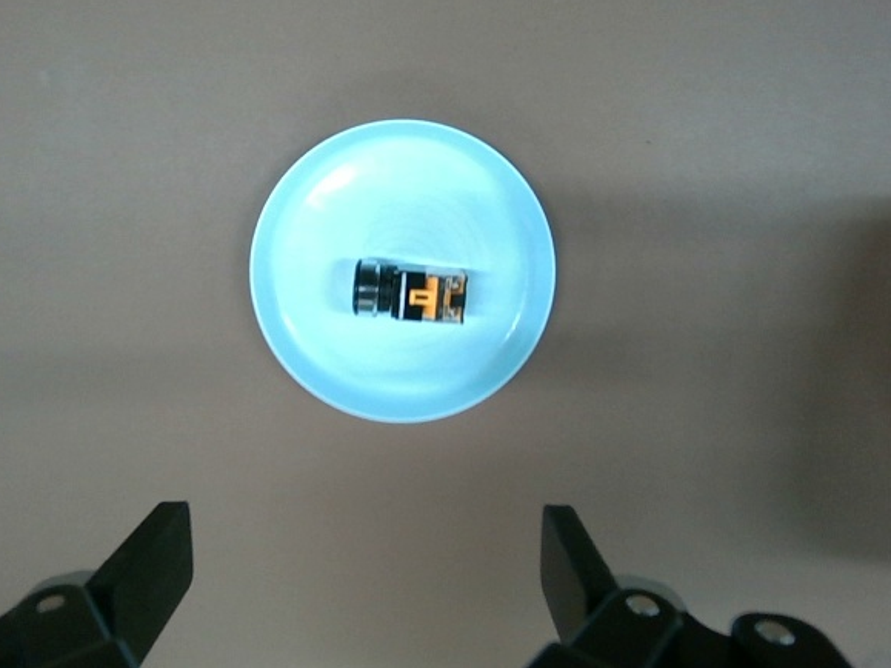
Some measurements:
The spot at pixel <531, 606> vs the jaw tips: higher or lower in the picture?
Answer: Lower.
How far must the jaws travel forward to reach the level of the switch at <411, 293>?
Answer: 0.187 m.
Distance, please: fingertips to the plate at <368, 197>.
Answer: 0.242 m.
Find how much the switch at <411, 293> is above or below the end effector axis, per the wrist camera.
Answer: 0.057 m up.
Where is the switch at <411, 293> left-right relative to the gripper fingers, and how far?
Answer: 0.015 m to the right.
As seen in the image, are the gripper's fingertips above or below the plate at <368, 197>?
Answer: Below.
